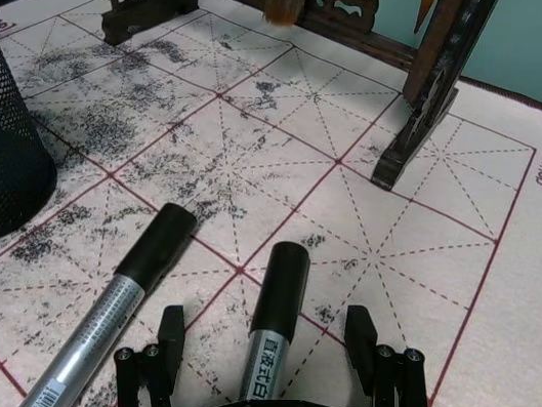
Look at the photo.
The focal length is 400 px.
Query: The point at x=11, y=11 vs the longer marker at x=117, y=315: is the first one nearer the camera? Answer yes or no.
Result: No.
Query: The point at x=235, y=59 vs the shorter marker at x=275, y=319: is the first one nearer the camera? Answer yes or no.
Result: No.
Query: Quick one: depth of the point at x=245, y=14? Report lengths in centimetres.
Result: The point at x=245, y=14 sits 37.7 cm from the camera.
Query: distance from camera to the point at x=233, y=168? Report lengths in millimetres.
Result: The range from the camera to the point at x=233, y=168 is 248 mm.
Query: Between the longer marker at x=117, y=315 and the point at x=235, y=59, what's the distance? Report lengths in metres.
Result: Measured in 3D, the distance from the longer marker at x=117, y=315 to the point at x=235, y=59 is 0.230 m.
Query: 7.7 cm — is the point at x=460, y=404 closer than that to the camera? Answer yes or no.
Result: No.
